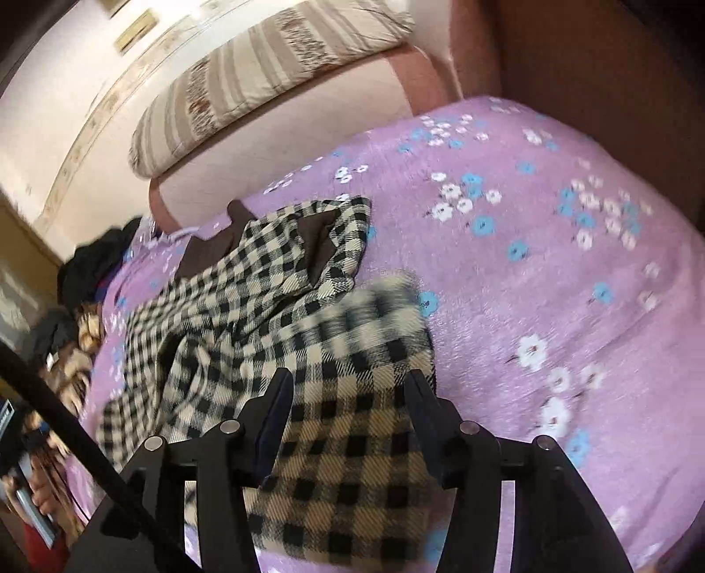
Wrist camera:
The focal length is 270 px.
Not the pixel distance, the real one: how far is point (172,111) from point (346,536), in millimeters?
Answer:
785 millimeters.
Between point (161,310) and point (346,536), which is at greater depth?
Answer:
Point (161,310).
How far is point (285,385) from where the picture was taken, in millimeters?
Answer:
104 millimeters.
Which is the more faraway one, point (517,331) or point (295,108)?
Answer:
Point (295,108).
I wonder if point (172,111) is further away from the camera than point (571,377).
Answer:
Yes.
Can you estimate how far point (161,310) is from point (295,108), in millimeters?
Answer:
456 millimeters.
